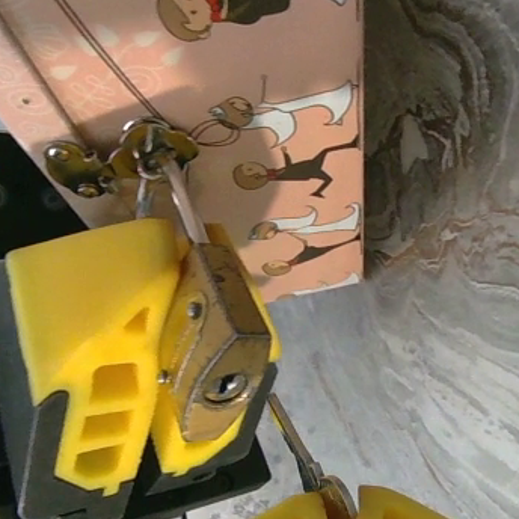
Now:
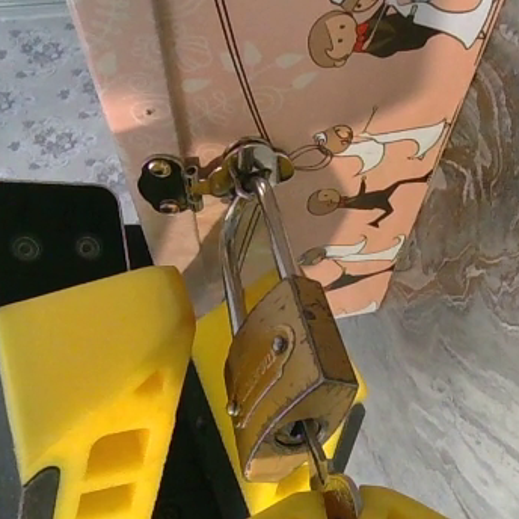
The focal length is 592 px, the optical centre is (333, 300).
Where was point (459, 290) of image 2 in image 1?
[434, 254]
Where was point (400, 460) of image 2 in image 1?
[370, 424]
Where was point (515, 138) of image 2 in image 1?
[491, 107]
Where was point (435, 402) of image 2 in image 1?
[406, 363]
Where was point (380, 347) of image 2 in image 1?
[357, 315]
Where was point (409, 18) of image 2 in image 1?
moved
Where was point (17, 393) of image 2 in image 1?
moved
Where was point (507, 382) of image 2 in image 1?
[473, 337]
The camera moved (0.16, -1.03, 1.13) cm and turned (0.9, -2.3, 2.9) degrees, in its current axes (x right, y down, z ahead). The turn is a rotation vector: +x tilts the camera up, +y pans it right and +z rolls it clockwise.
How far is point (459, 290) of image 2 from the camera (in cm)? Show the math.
Match in image 1: (434, 254)
Lens distortion: small
With the camera's turn undone = (434, 254) rotated by (-0.9, 2.3, -2.9) degrees = (456, 257)
Shift in y = 257 - 290 = -33 px
Pixels from centre = 257 - 300 = -43 px
Depth = (focal length × move down - pixels from centre × move ahead) / shift = (592 × (-1.03) - (-43) × 1.13) / (-33) = (-609.76 - (-48.59)) / (-33) = -561.17 / (-33) = 17.0 cm
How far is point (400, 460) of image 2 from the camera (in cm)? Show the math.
Match in image 1: (370, 424)
Lens distortion: small
With the camera's turn undone = (370, 424) rotated by (-0.9, 2.3, -2.9) degrees = (401, 432)
Shift in y = 432 - 460 = -28 px
Pixels from centre = 432 - 300 = 132 px
Depth = (focal length × move down - pixels from centre × move ahead) / shift = (592 × (-1.03) - 132 × 1.13) / (-28) = (-609.76 - 149.16) / (-28) = -758.92 / (-28) = 27.1 cm
